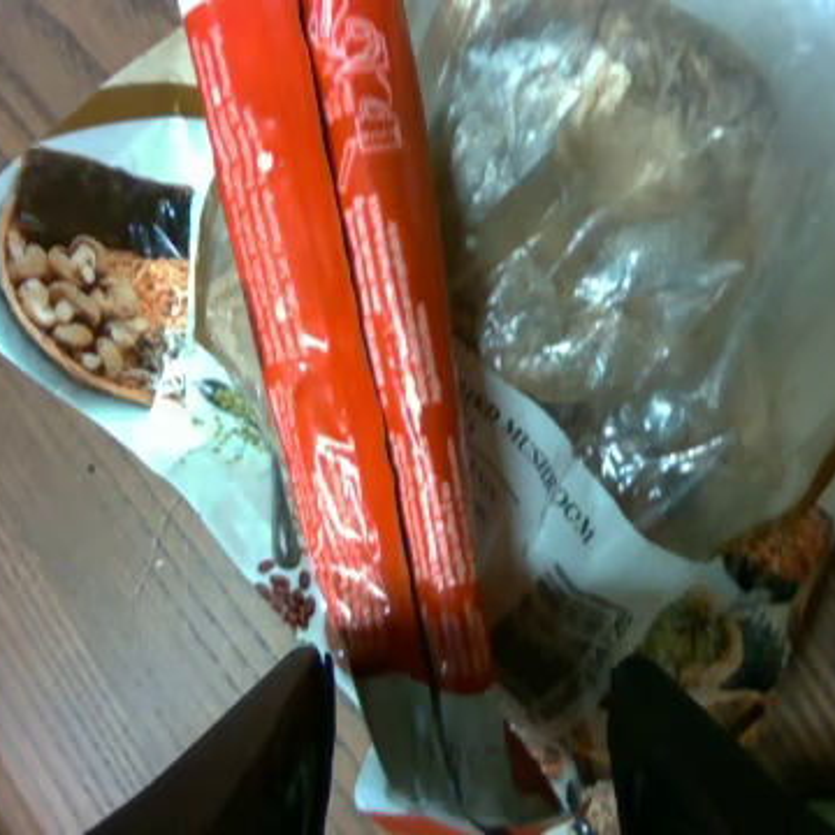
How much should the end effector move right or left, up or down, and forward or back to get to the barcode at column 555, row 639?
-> Right by 1.0 centimeters, up by 0.5 centimeters, forward by 0.4 centimeters
